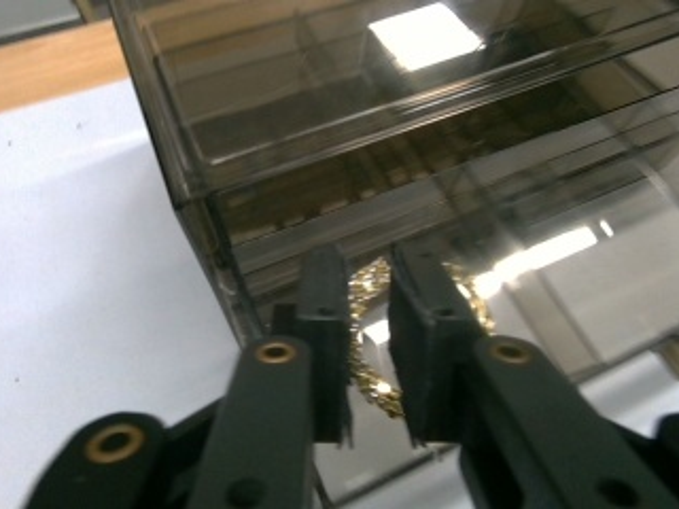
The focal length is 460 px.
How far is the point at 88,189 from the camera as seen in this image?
0.771 feet

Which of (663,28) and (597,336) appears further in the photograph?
(597,336)

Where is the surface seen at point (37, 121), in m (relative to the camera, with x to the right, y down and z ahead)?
(-0.175, -0.077, 0.256)

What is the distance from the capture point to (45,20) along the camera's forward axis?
1.118m

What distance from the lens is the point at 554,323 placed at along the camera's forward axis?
0.696 feet

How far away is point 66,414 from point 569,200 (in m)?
0.256

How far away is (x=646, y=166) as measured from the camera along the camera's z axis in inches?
9.57

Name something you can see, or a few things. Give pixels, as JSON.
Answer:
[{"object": "gold chain", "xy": [368, 350]}]

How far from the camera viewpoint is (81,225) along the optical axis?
0.736ft

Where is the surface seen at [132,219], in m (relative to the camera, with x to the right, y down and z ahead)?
(-0.105, -0.018, 0.228)

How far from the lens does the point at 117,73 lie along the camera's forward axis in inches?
12.07

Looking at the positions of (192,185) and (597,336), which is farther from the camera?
(597,336)

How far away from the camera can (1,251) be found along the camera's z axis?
215mm

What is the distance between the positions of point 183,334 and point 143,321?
0.065 ft

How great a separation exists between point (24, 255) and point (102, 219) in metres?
0.040

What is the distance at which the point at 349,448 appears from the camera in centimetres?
18.2

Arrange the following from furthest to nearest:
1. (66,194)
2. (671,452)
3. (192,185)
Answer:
(66,194) → (192,185) → (671,452)

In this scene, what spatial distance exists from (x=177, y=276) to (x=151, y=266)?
14mm
